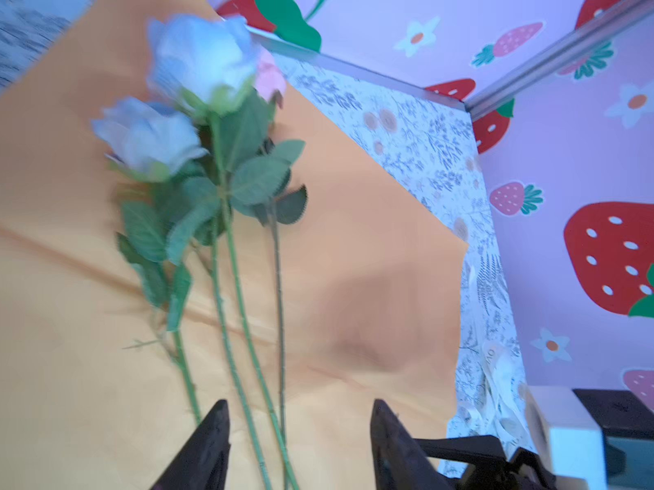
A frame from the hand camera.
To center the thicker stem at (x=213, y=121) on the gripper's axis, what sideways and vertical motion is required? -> Left: 7 centimetres; up: 8 centimetres
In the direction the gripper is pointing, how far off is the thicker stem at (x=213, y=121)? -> Approximately 18 centimetres
